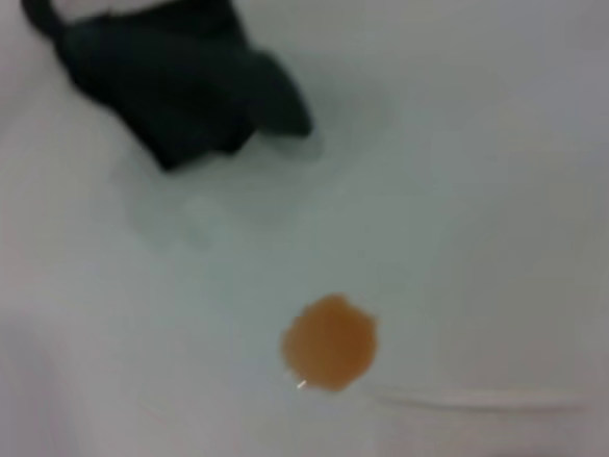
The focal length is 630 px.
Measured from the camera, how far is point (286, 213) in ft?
0.98

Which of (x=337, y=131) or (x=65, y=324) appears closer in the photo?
(x=65, y=324)

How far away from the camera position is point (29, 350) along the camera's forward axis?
0.27m

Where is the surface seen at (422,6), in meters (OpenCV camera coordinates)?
(0.066, -0.124, 0.354)

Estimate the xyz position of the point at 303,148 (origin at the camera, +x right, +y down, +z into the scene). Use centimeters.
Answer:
(-0.1, -4.0, 31.5)

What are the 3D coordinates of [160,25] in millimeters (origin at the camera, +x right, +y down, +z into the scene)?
(-73, -104, 327)

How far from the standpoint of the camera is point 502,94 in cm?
33.0

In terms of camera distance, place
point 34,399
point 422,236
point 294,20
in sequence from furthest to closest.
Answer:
1. point 294,20
2. point 422,236
3. point 34,399

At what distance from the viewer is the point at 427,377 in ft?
0.87

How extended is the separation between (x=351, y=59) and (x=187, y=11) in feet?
0.29

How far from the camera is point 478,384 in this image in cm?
26.4

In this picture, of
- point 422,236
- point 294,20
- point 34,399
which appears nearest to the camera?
point 34,399

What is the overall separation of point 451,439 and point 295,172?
141 millimetres

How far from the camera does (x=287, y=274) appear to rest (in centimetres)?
28.6

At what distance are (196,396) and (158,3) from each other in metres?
0.21

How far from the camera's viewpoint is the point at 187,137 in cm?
30.2

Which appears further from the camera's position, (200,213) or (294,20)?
(294,20)

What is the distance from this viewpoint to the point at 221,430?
256 millimetres

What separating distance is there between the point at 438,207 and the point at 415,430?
0.342 feet

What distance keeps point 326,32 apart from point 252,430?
212mm

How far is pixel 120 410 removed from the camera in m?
0.26

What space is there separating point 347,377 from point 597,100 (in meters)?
0.20

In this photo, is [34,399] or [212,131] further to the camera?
[212,131]
